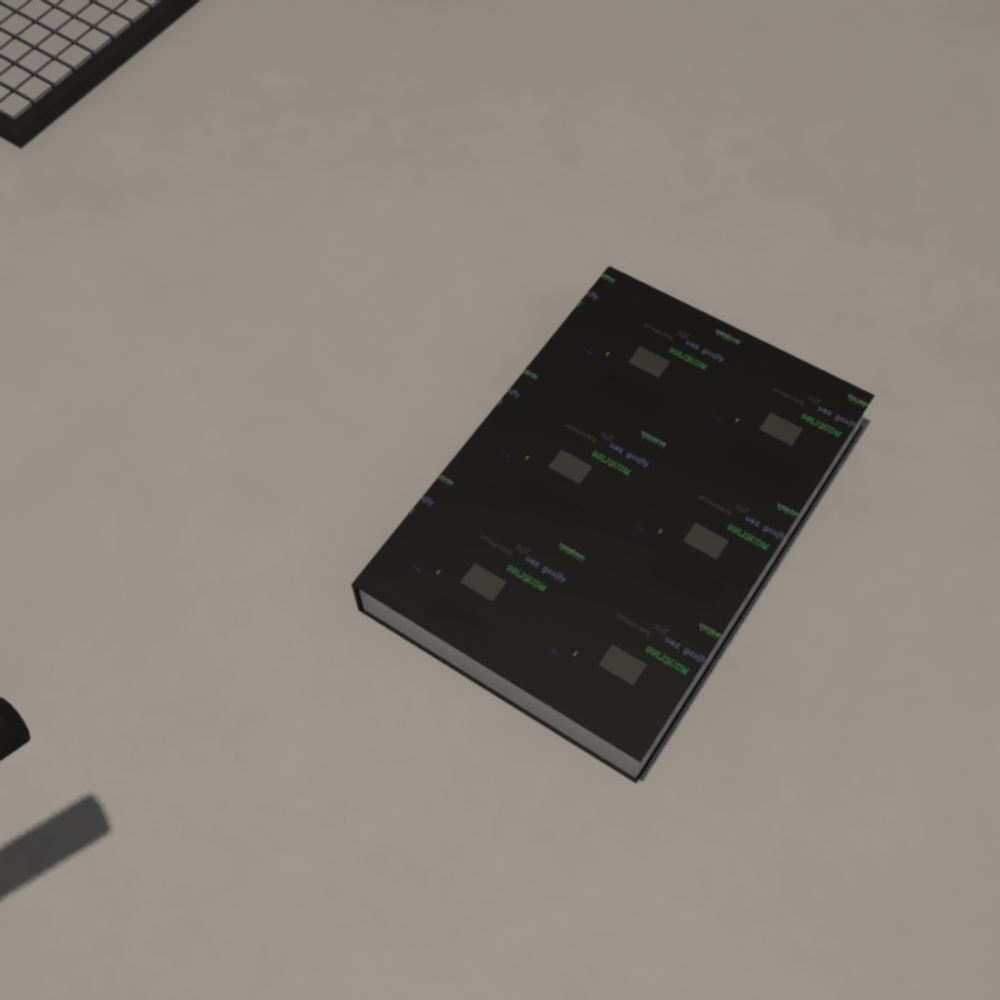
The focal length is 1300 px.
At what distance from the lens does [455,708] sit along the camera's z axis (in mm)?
657

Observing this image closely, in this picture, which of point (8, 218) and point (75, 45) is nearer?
point (8, 218)

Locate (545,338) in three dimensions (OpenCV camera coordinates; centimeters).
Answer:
(2.7, -9.6, 77.5)

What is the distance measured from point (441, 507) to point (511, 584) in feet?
0.191

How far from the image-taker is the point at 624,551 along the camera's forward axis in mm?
664

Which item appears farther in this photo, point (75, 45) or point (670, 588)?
point (75, 45)

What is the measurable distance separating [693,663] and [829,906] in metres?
0.127

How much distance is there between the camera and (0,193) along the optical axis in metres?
0.845

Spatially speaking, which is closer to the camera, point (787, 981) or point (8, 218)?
point (787, 981)

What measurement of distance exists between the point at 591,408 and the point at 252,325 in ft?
0.723

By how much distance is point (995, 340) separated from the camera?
76.6 cm

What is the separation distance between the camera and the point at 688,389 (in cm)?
71.5

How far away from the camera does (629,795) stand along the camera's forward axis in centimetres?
63.2

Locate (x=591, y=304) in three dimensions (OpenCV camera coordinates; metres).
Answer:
(0.053, -0.112, 0.746)

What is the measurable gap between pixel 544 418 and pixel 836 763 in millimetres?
234

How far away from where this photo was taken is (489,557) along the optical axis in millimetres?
664

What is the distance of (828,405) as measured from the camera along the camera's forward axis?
2.320 ft
